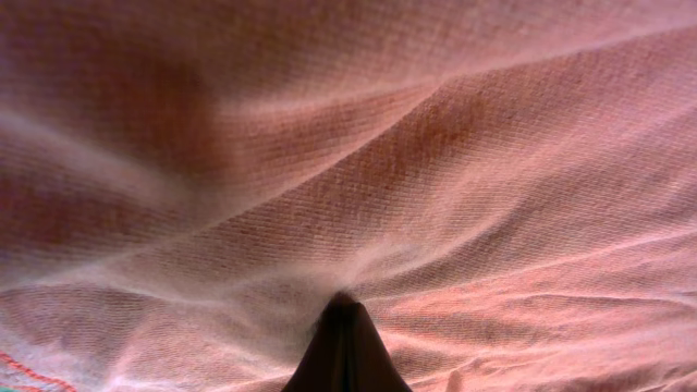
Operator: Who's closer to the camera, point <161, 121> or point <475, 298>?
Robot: Point <161, 121>
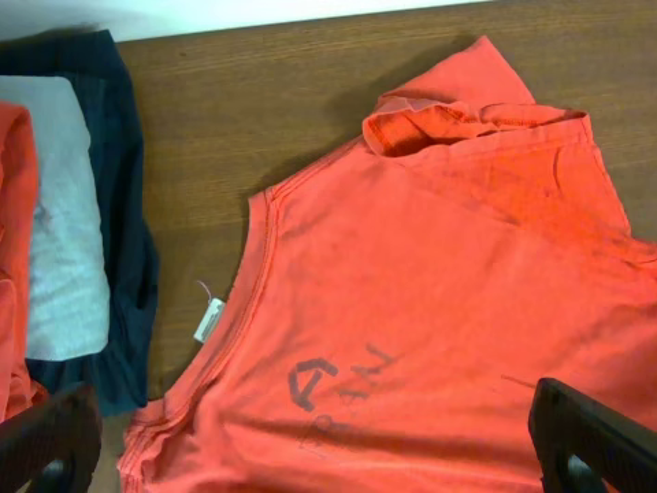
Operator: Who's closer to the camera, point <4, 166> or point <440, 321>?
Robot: Point <4, 166>
